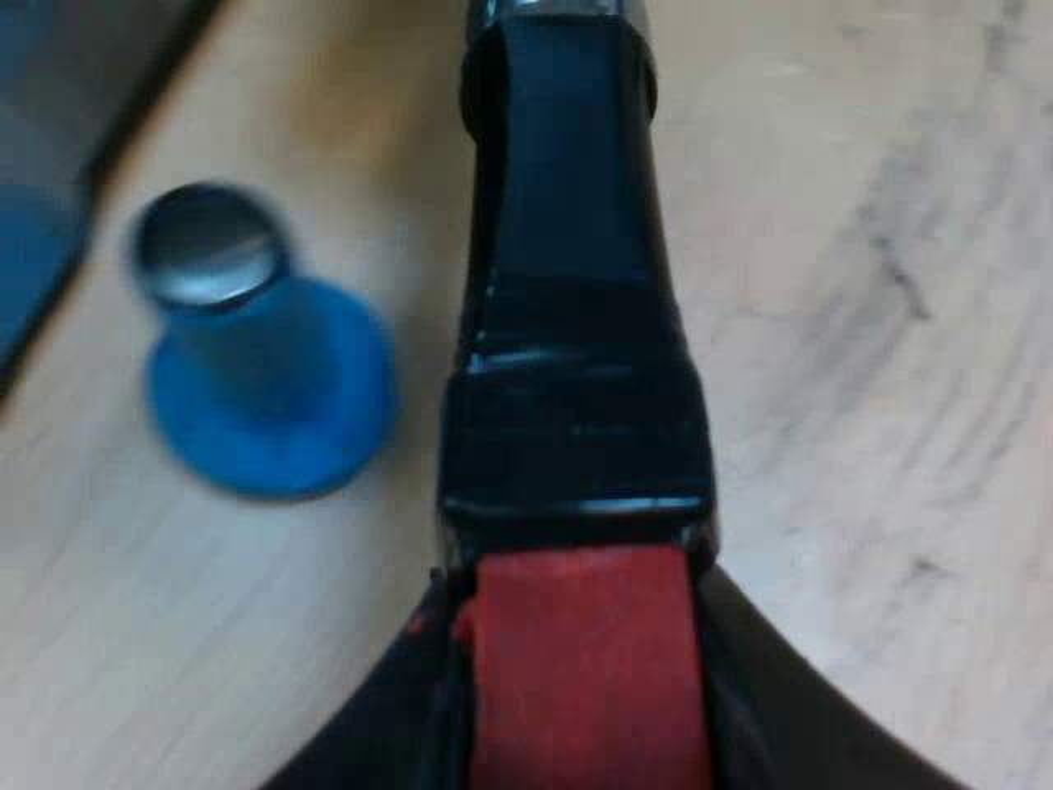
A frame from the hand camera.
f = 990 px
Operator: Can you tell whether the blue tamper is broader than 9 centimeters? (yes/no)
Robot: no
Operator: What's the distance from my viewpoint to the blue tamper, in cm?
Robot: approx. 18.2 centimeters
